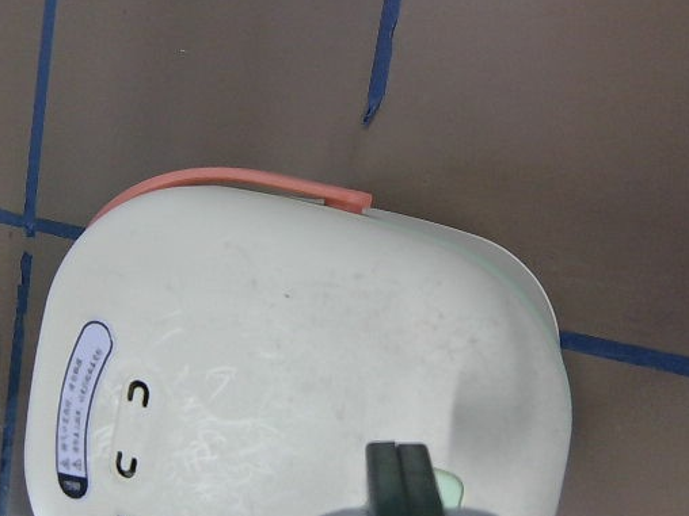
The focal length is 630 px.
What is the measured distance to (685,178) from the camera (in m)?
0.31

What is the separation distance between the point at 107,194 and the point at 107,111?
5.5cm

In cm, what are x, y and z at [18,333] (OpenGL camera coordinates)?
(-23.9, -5.6, -46.4)

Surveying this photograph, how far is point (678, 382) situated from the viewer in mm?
318

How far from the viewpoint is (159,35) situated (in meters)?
0.41

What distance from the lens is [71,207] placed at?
1.442ft

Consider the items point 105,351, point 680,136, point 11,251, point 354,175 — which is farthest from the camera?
point 11,251

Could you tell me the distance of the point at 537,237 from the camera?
335 mm

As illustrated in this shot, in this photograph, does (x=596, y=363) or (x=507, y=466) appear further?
(x=596, y=363)

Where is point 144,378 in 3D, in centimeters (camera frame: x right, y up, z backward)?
(-6.4, -3.9, -20.3)

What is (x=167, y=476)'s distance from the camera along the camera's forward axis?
0.20m

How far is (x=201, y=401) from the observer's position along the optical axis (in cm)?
19.6

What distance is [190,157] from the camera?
0.40m

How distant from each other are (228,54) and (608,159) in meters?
0.23

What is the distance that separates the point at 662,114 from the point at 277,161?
0.21 m

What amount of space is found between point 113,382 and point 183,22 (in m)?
0.27

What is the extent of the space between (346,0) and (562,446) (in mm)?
279

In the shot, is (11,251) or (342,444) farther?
(11,251)

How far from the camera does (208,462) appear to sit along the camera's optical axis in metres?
0.20

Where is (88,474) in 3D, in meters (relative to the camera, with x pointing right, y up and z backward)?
(-0.086, -0.073, -0.213)

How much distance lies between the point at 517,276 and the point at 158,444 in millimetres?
154

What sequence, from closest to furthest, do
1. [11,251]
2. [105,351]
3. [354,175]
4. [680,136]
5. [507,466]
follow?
[507,466], [105,351], [680,136], [354,175], [11,251]

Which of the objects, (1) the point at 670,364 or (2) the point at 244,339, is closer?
(2) the point at 244,339
